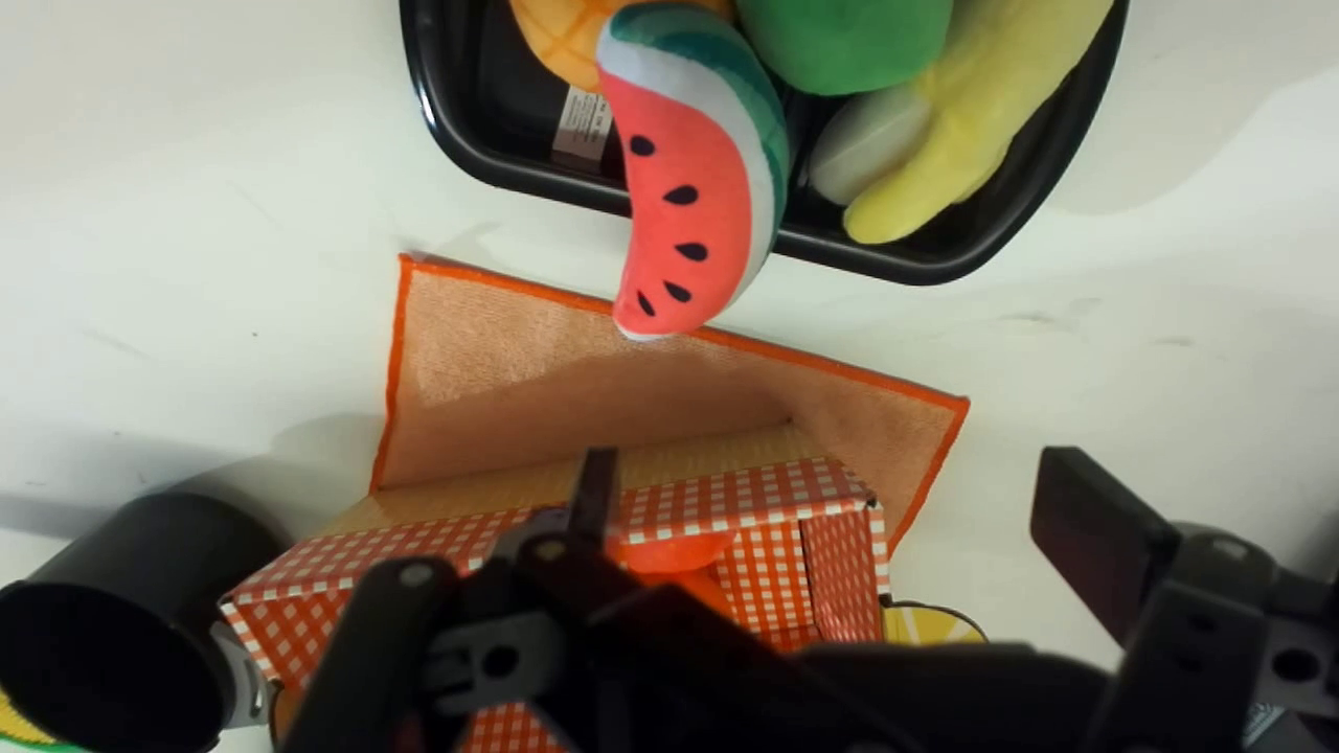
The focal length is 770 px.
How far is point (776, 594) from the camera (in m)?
0.416
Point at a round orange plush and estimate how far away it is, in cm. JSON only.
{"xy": [565, 32], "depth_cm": 23.9}
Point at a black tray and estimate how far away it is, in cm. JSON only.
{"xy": [490, 95], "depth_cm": 30.7}
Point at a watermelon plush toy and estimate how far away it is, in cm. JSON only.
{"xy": [685, 85], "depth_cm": 19.5}
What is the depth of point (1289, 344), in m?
0.359
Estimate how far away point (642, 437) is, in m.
0.385
